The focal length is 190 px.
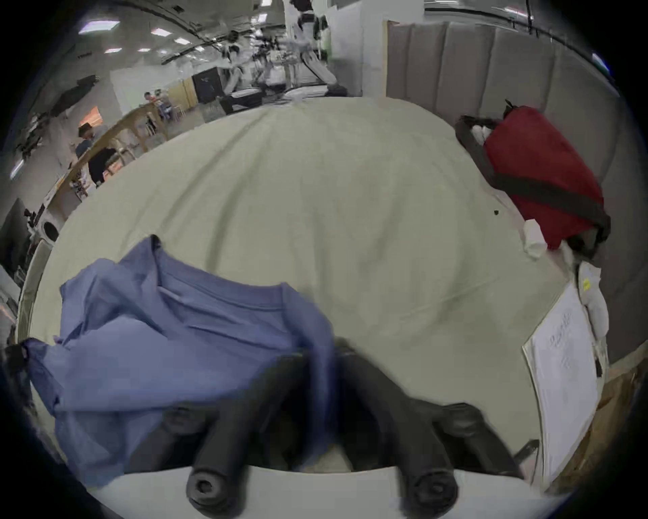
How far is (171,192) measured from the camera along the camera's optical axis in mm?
232

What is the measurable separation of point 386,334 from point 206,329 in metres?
0.175

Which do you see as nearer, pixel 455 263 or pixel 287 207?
pixel 455 263

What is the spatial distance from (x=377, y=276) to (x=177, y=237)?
212mm

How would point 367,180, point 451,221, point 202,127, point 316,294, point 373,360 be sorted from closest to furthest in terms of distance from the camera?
point 373,360
point 316,294
point 451,221
point 367,180
point 202,127

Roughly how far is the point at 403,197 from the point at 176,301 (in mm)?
286

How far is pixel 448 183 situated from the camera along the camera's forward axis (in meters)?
0.204

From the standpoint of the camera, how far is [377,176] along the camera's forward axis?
210 mm

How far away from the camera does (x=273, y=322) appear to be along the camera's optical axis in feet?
0.566

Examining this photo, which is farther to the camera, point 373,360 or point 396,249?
point 396,249

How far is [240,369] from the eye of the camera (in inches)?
5.80

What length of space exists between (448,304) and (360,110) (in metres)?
0.512

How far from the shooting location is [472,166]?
0.234 metres

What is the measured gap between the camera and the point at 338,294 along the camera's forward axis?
0.438 feet

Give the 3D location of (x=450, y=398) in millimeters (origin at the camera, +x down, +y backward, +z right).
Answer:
(92, -87, 84)

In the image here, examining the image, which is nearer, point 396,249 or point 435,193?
point 396,249

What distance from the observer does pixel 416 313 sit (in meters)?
0.122

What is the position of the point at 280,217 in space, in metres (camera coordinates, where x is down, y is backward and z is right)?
(-0.041, -0.178, -0.042)

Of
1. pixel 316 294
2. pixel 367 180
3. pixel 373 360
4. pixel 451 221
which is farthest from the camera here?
pixel 367 180

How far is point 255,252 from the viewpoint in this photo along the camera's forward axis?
15.8 cm

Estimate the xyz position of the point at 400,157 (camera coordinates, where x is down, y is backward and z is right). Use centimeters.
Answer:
(-14.9, -23.9, 11.1)

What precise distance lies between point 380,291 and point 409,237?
0.061 m

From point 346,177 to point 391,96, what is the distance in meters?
0.688
